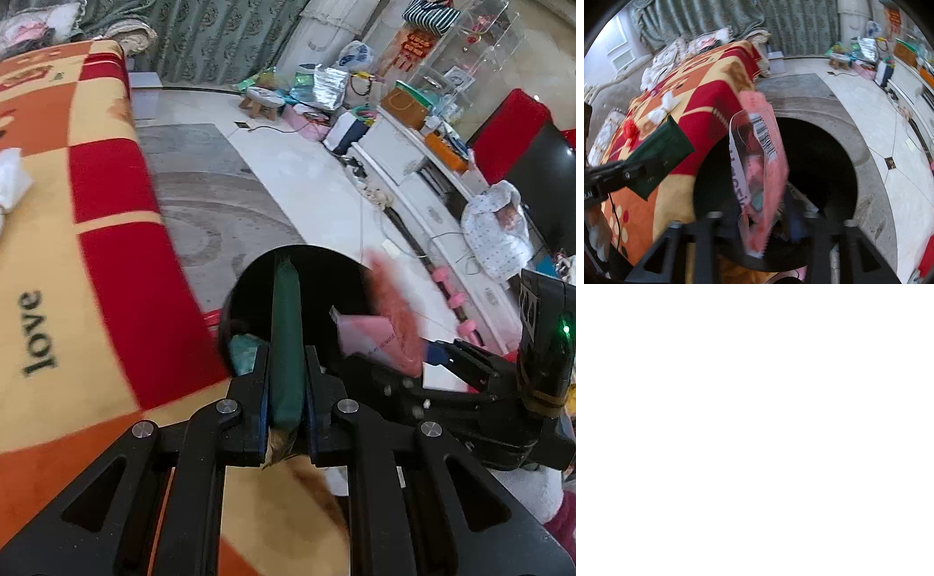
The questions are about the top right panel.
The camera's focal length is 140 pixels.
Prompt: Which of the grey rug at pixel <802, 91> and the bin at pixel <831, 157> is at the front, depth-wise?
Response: bin

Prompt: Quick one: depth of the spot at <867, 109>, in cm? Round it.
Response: 76

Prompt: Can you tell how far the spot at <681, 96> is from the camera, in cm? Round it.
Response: 32

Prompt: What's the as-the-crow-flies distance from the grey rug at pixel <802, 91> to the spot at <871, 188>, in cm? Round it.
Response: 86

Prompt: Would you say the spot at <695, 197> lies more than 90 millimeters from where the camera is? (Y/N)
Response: Y

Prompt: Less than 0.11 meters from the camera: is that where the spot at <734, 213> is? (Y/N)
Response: Y

